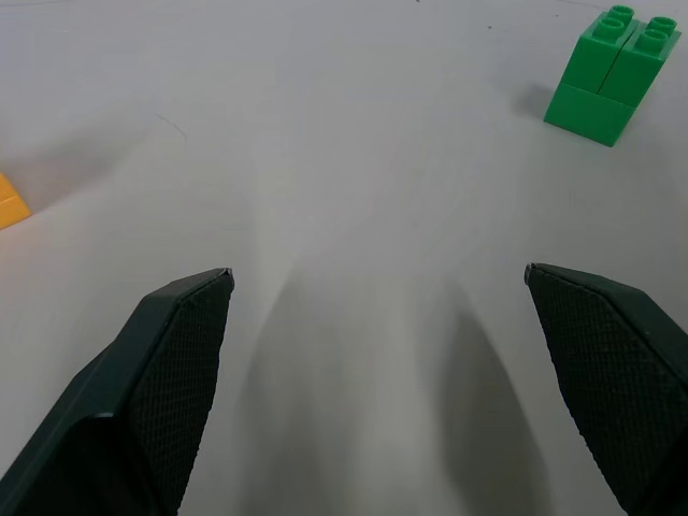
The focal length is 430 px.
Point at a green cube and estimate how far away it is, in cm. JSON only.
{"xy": [582, 112], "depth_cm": 17.8}
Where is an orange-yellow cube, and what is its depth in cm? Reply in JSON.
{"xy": [15, 210], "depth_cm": 14.4}
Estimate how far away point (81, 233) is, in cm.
14.2
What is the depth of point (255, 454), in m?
0.099
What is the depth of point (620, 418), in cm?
6.7
